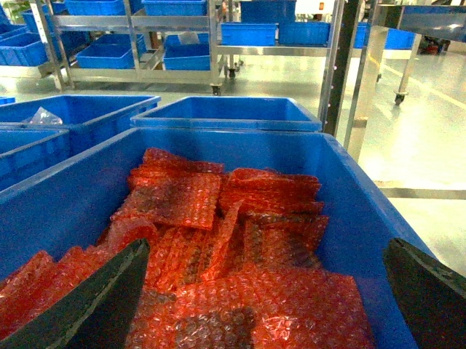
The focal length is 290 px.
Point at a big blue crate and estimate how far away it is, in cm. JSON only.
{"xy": [212, 110], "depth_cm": 95.4}
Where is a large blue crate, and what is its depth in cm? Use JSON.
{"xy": [97, 109], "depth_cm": 97.6}
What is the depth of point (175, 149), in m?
0.520
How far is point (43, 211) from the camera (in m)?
0.288
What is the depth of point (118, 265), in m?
0.080
